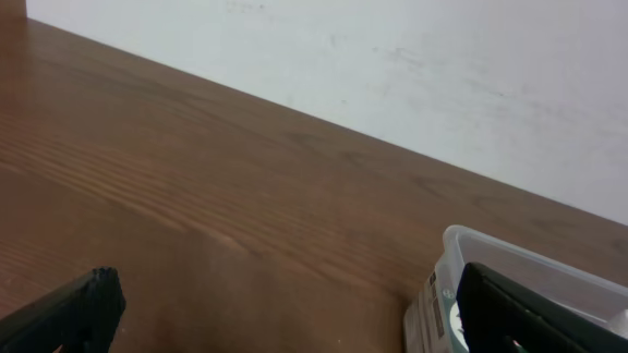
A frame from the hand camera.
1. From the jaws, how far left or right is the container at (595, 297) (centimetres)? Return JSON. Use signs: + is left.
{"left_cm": -25}
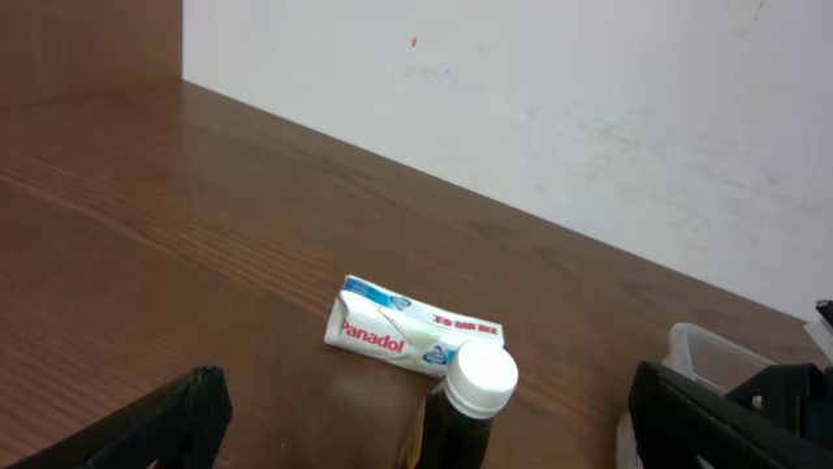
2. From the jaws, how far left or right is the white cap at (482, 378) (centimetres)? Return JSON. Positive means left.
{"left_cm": -3}
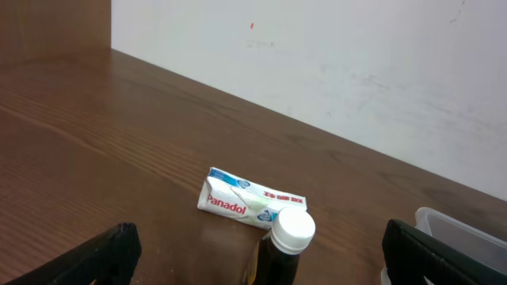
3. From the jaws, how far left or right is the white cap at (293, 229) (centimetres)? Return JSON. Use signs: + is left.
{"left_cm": -3}
